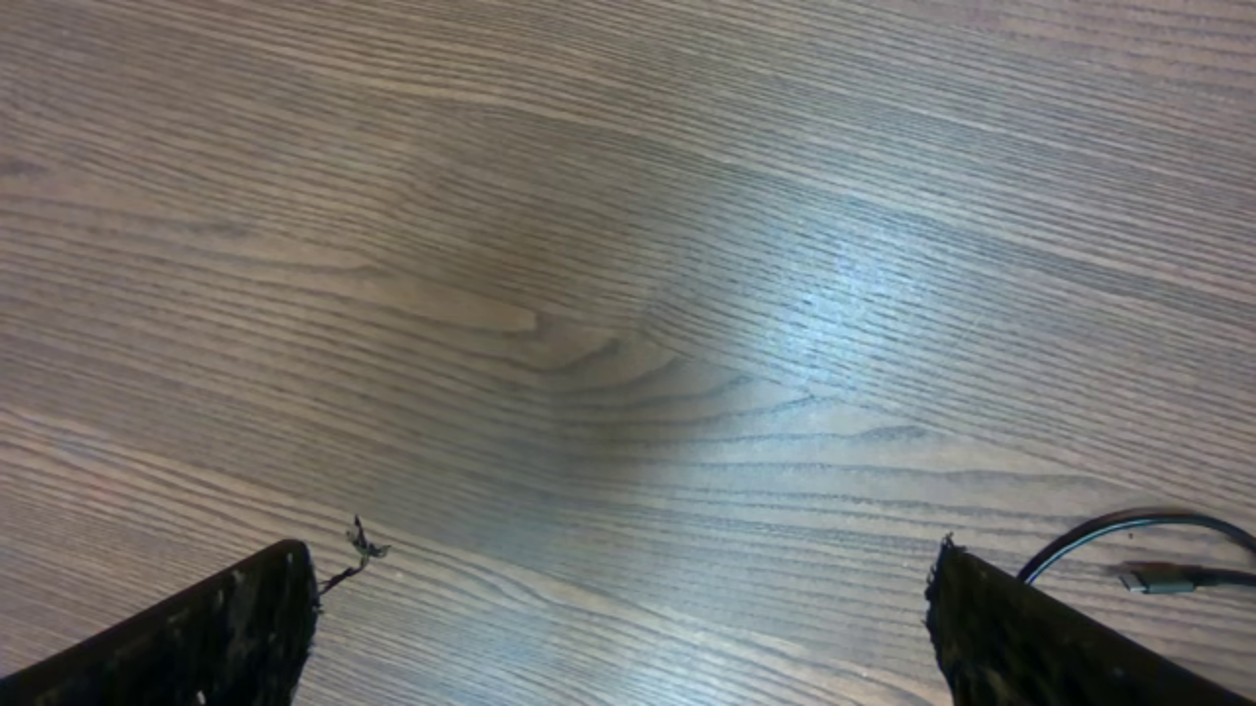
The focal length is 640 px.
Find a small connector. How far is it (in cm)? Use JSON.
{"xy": [1152, 579], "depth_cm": 29.3}
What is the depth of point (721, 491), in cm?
30.3
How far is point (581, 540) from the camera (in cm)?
31.0
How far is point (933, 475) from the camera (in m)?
0.30
